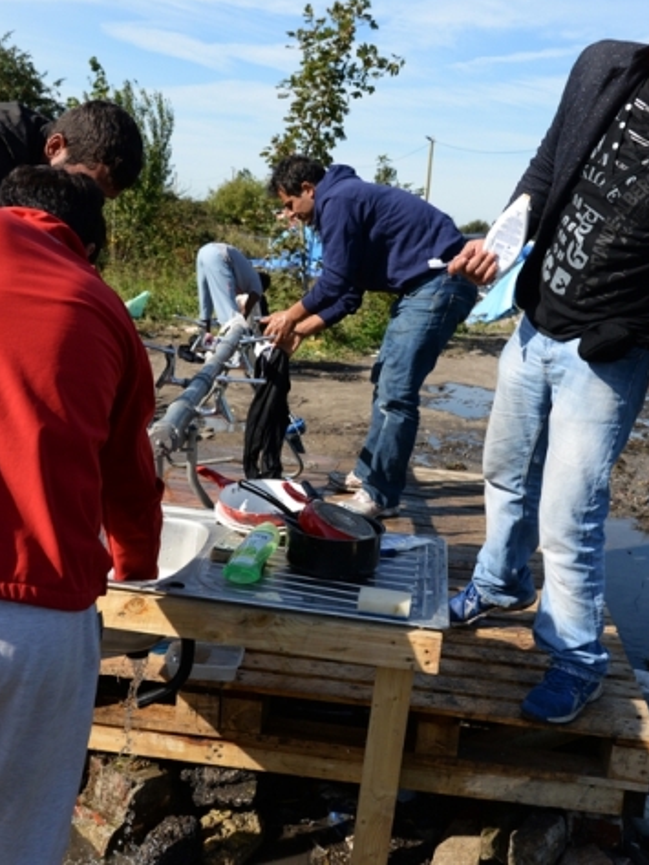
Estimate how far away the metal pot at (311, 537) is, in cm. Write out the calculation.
Edges: (237, 484), (380, 540)
Actual size ≈ 40.6 cm
Apparent size = √((380 - 237)² + (540 - 484)²) = 154 px
Focal length ≈ 990 px
Depth = focal length × actual size / apparent size = 990 × 40.6 / 154 = 261.0 cm
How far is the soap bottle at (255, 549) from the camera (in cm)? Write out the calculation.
Edges: (272, 523), (236, 583)
Actual size ≈ 18.0 cm
Apparent size = √((272 - 236)² + (583 - 523)²) = 70 px
Depth = focal length × actual size / apparent size = 990 × 18.0 / 70 = 254.6 cm
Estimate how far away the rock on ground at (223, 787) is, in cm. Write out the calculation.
Edges: (181, 779), (258, 781)
Actual size ≈ 23.1 cm
Apparent size = √((258 - 181)² + (781 - 779)²) = 77 px
Depth = focal length × actual size / apparent size = 990 × 23.1 / 77 = 297.0 cm
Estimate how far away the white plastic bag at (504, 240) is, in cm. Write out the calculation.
Edges: (530, 201), (496, 276)
Actual size ≈ 23.7 cm
Apparent size = √((530 - 496)² + (276 - 201)²) = 82 px
Depth = focal length × actual size / apparent size = 990 × 23.7 / 82 = 286.1 cm
